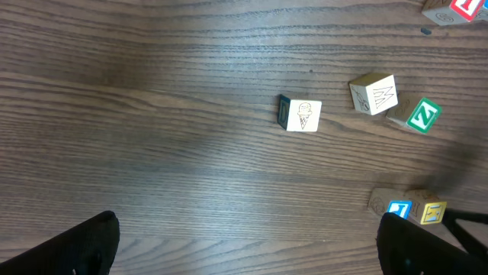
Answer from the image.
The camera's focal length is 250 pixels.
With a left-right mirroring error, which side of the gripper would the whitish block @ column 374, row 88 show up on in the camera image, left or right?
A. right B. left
B
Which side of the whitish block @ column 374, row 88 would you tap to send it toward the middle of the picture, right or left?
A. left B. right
B
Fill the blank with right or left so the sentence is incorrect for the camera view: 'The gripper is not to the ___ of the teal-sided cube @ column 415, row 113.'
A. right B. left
B
